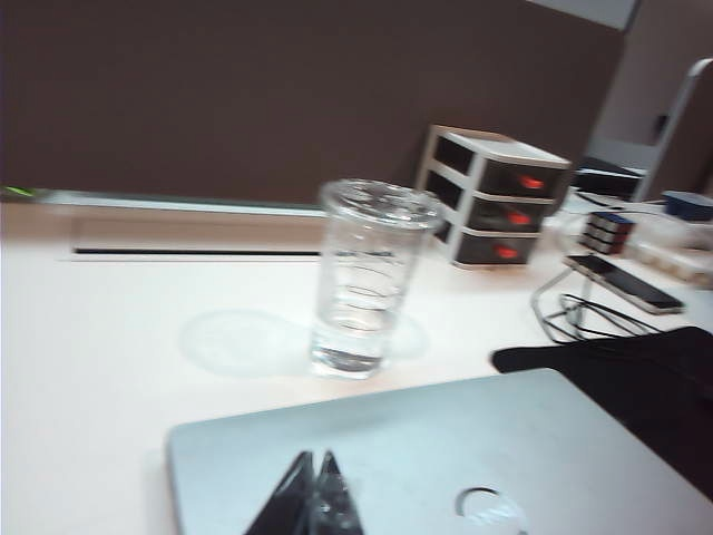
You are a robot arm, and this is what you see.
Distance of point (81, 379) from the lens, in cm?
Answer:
35.2 cm
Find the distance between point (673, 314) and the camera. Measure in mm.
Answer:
682 mm
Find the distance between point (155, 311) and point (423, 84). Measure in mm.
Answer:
478 mm
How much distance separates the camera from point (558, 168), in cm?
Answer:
66.0 cm
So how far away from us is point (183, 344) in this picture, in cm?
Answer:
41.0 cm
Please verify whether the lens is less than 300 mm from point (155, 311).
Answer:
nope
